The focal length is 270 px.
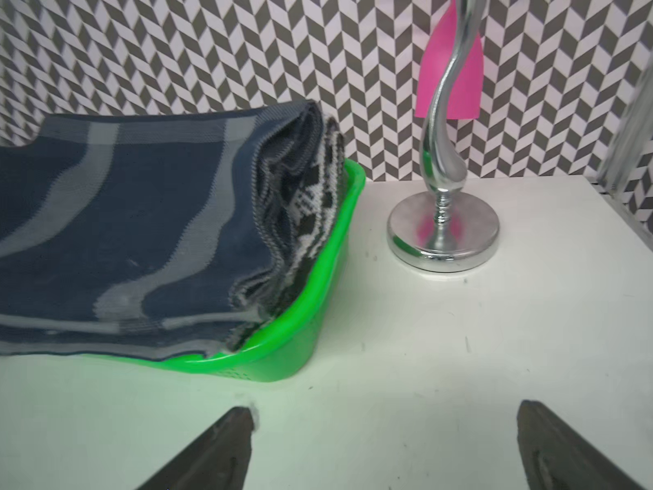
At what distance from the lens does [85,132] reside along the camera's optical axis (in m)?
0.298

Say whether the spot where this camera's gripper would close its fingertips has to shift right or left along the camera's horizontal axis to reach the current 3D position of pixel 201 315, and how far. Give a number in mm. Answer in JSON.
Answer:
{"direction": "left", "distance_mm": 81}

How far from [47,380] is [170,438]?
0.156 m

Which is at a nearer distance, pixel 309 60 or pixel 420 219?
pixel 420 219

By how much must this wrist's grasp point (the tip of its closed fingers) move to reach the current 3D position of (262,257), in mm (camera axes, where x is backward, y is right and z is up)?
(-78, -52, 45)

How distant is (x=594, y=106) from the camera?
372 millimetres

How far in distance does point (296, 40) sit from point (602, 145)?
496 millimetres

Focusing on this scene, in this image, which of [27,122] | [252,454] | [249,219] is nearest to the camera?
[252,454]

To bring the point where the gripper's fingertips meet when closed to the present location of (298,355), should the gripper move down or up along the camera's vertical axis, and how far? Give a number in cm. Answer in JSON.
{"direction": "down", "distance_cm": 3.1}

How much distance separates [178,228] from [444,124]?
256 mm

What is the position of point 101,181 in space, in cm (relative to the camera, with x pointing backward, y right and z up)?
(-27.4, -20.3, 5.4)

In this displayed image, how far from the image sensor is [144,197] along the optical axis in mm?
250

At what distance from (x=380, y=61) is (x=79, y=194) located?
38.6cm

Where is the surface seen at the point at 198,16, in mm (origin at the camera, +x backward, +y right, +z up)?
(-417, -180, 303)

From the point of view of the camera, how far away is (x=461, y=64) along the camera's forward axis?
0.243 meters

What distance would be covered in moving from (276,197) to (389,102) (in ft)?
1.056

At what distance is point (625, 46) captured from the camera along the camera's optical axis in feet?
1.072

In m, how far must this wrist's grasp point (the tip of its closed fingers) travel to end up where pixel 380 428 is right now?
0.140

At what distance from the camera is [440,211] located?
1.111 ft

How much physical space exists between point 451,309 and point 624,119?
40.9cm

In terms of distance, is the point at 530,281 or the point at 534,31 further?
the point at 534,31

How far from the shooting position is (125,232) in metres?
0.227

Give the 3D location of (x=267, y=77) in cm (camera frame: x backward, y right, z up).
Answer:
(-44.5, -8.9, 24.4)

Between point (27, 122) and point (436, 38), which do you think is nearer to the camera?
point (436, 38)

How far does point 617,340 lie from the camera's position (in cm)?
22.1

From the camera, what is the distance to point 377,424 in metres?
0.208

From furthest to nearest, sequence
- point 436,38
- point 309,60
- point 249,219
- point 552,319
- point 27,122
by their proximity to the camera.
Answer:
1. point 27,122
2. point 309,60
3. point 436,38
4. point 552,319
5. point 249,219
